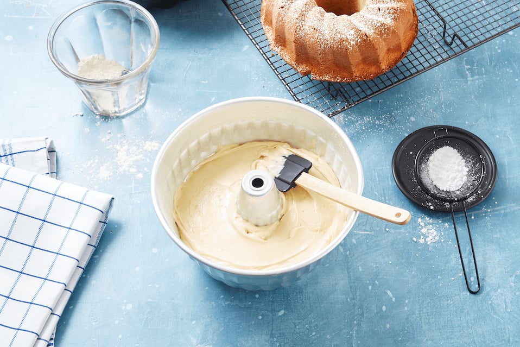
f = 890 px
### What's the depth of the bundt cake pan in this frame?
1072mm.

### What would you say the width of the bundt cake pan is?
238mm.

